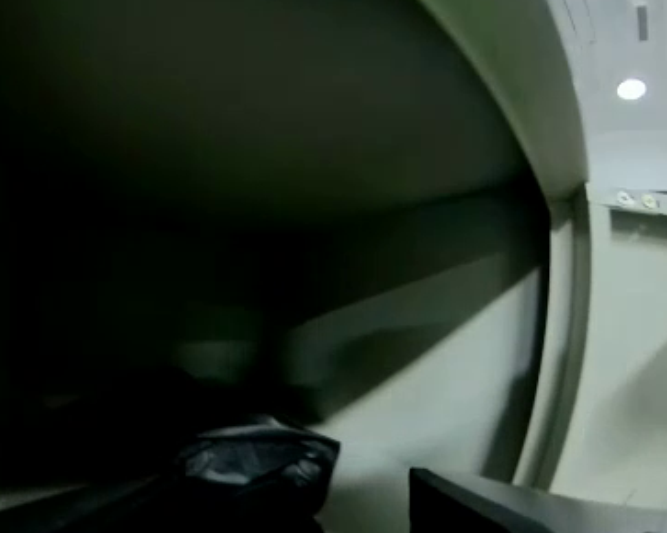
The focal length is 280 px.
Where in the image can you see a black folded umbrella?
[258,471]

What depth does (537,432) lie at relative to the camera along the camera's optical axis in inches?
4.68

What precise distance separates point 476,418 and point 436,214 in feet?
0.546

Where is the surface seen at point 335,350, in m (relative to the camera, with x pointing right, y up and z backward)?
(0.003, -0.093, -0.300)

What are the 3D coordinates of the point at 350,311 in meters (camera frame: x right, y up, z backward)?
(0.018, -0.047, -0.294)

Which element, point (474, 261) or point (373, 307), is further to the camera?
point (373, 307)

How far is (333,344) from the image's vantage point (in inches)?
11.91

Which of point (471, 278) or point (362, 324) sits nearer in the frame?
point (471, 278)

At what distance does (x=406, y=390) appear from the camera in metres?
0.226

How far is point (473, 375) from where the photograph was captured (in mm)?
188

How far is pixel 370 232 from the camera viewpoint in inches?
11.43

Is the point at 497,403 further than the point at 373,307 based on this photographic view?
No

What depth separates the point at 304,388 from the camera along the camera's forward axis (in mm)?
327

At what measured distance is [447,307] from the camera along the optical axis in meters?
0.217

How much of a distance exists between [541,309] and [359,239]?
18.3 centimetres

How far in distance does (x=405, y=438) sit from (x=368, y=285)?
0.151 metres

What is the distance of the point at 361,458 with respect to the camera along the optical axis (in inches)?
9.59

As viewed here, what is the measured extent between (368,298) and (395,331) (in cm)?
4.7
